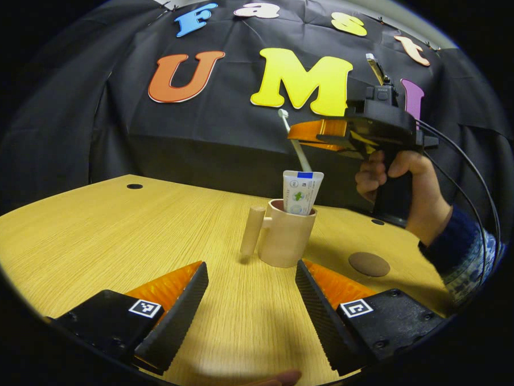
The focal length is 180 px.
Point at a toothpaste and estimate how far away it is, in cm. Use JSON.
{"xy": [302, 192], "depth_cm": 20.3}
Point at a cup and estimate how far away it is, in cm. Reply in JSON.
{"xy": [287, 237], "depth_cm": 22.3}
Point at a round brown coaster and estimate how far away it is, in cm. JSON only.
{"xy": [368, 264], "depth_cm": 25.3}
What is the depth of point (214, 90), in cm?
49.4
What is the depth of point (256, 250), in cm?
26.6
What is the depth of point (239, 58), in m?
0.473
